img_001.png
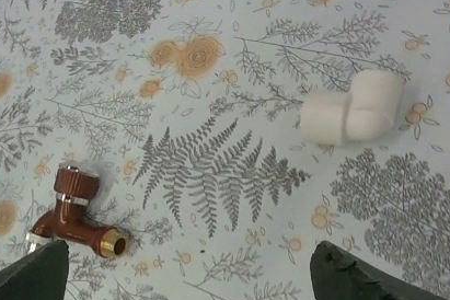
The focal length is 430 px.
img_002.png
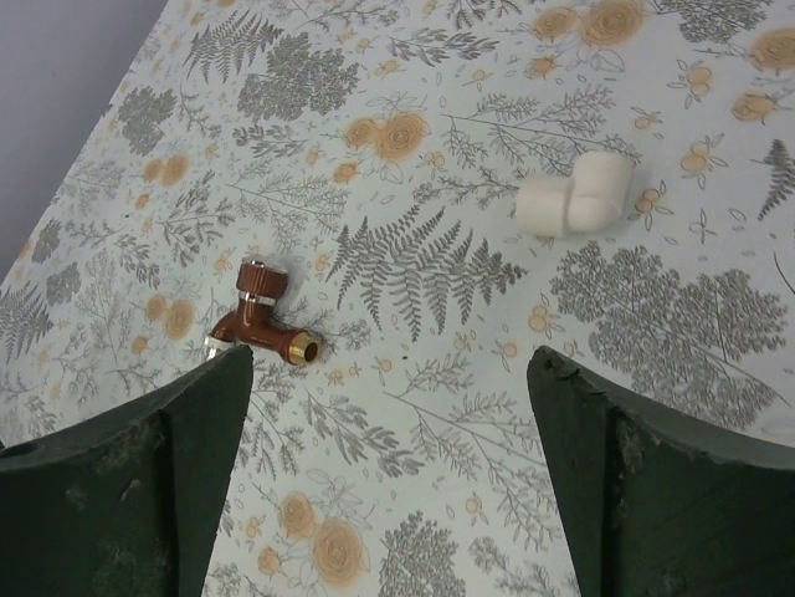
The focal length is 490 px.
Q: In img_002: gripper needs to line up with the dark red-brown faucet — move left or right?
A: Left.
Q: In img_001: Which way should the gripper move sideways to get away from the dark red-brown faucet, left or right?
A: Right.
